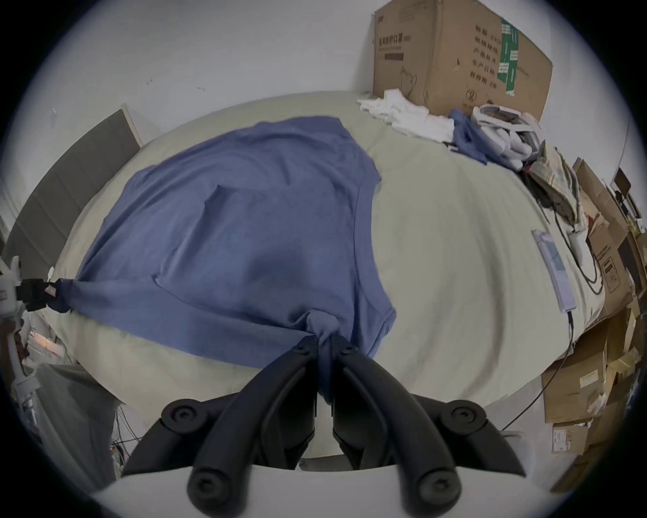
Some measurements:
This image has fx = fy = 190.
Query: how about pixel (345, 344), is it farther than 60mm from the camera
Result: yes
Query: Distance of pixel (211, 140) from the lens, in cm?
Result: I'd say 32cm.
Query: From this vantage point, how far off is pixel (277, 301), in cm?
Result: Around 14cm.
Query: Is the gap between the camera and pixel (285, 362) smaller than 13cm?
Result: yes
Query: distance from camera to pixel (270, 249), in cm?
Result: Estimated at 17cm.
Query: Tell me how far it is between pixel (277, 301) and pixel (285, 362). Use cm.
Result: Approximately 7cm.
